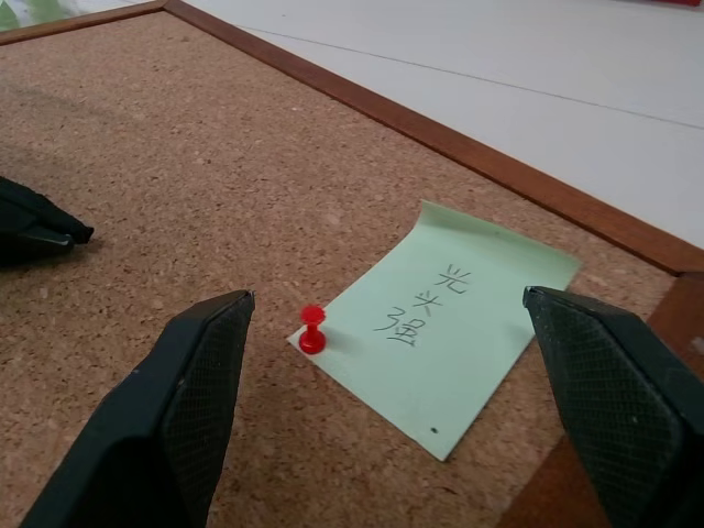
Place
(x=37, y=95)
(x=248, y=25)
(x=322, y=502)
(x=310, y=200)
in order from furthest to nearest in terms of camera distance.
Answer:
1. (x=248, y=25)
2. (x=37, y=95)
3. (x=310, y=200)
4. (x=322, y=502)

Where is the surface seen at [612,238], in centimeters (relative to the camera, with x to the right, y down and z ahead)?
(9.1, -0.9, 14.7)

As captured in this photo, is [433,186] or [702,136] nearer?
[433,186]

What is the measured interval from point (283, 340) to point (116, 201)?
9.1 centimetres

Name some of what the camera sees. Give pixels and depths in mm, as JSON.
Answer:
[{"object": "note", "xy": [444, 337], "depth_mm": 118}]

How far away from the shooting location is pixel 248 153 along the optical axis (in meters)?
0.18

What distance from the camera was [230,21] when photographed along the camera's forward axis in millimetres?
332

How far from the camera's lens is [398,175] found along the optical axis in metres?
0.17

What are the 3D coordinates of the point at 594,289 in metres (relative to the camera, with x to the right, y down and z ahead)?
(0.076, 0.008, 0.133)

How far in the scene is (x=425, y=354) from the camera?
11.4 centimetres

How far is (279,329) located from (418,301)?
0.133 ft

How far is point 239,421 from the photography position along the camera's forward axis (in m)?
0.10

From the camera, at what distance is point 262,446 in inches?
3.88

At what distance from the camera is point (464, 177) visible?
0.17 metres

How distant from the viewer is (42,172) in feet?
0.56

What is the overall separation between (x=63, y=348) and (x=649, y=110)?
301mm

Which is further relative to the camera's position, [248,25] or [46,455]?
[248,25]

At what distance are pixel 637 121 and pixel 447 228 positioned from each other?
16.5 centimetres
